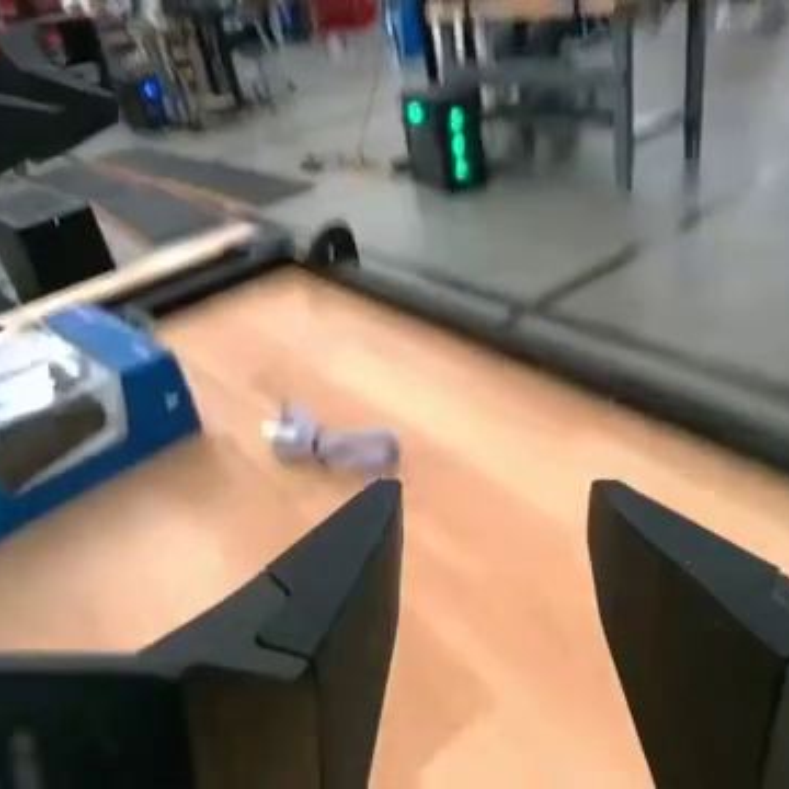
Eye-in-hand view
Query: Say whether the box at [20, 428] is less than 750 mm from the pincer tips.
Result: yes
